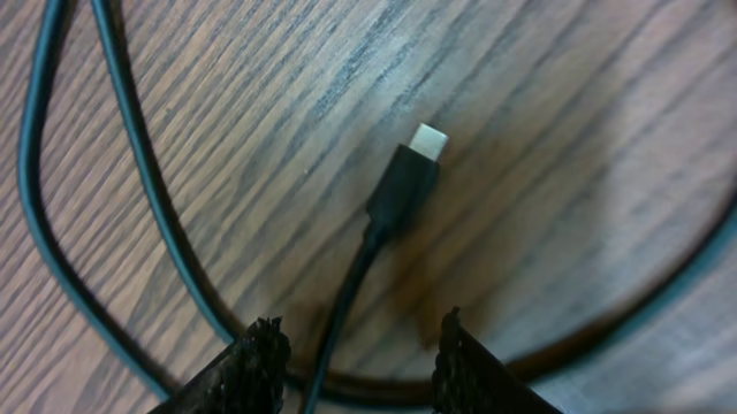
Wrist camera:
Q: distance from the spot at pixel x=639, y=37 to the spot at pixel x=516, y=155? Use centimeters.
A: about 3.9 cm
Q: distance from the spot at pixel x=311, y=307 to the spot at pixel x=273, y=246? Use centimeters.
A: about 2.2 cm
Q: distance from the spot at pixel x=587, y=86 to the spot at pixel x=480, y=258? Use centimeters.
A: about 5.1 cm
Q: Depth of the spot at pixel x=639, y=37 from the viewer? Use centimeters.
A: about 8.8 cm
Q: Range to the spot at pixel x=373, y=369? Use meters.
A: about 0.112 m
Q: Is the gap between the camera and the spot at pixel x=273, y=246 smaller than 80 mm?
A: no
